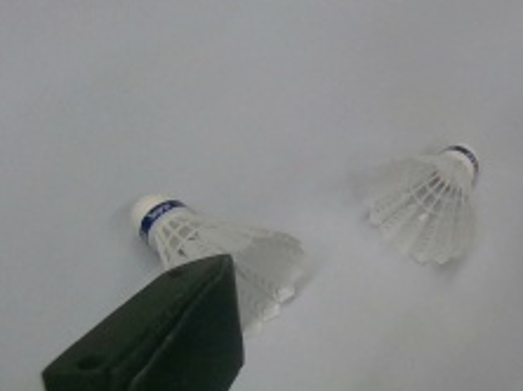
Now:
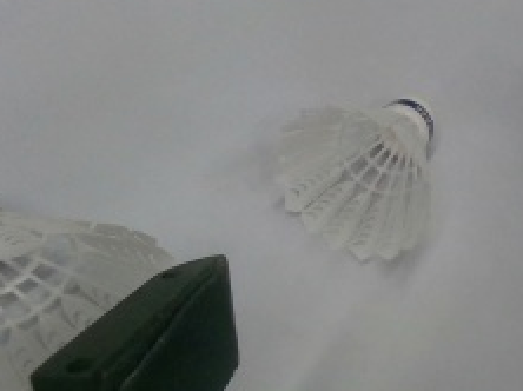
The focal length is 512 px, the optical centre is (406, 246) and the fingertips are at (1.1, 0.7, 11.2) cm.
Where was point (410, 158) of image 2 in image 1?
[459, 189]
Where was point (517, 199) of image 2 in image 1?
out of view
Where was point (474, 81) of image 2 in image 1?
[511, 129]
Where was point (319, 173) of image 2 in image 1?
[394, 197]
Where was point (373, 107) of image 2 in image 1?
[435, 152]
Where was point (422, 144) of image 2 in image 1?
[469, 180]
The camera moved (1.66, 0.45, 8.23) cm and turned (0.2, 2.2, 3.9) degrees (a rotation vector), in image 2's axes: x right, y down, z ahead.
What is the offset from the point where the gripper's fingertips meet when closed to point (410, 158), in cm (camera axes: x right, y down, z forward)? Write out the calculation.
Same point in image 1: (459, 189)
Lens distortion: small
Without the rotation = (459, 189) rotated by (-0.2, -2.2, -3.9) degrees = (435, 188)
Disparity in y = 188 - 158 = 30 px
Pixels from centre = 188 - 246 = -58 px
Depth = (focal length × move down - pixels from centre × move ahead) / disparity = (512 × 0.45 - (-58) × 8.23) / 30 = (230.4 - (-477.34)) / 30 = 707.74 / 30 = 23.6 cm
Right of the camera = (x - centre x) × depth / focal length = (410 - 406) × 23.6 / 512 = 0.2 cm
Down from the camera = (y - centre y) × depth / focal length = (158 - 246) × 23.6 / 512 = -4.1 cm
From the fingertips = (right, down, depth) - fingertips = (0.2, -4.1, 23.6) - (1.1, 0.7, 11.2) = (-0.9, -4.8, 12.4) cm
Would the fingertips close on that exact spot? no
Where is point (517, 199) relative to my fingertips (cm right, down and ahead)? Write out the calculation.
Same point in image 1: out of view, so can't triangulate
Depth ≈ 25.3 cm
Right of the camera = (x - centre x) × depth / focal length = (517 - 406) × 25.3 / 512 = 5.5 cm
Down from the camera = (y - centre y) × depth / focal length = (199 - 246) × 25.3 / 512 = -2.3 cm
From the fingertips = (right, down, depth) - fingertips = (5.5, -2.3, 25.3) - (1.1, 0.7, 11.2) = (4.4, -3.0, 14.1) cm
Would the fingertips close on that exact spot? no
